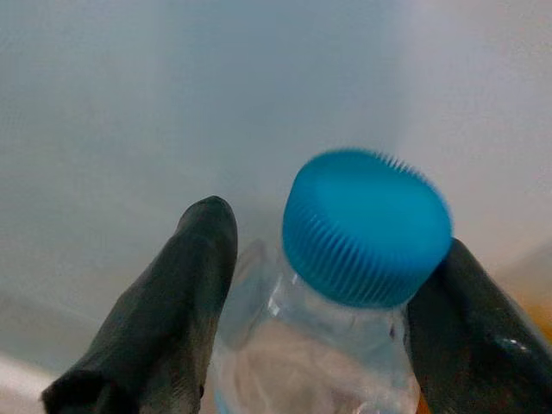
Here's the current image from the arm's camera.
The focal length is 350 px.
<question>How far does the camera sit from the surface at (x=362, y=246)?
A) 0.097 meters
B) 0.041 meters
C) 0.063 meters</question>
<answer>C</answer>
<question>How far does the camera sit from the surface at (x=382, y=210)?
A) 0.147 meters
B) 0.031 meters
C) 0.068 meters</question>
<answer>C</answer>
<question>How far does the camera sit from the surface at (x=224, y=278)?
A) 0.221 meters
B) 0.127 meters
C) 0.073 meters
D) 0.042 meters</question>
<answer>C</answer>
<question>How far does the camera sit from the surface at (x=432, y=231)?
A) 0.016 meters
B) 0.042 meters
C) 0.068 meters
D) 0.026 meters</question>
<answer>C</answer>
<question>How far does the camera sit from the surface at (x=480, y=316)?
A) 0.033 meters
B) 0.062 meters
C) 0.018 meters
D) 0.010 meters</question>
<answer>B</answer>
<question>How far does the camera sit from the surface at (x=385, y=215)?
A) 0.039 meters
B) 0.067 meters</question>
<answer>B</answer>
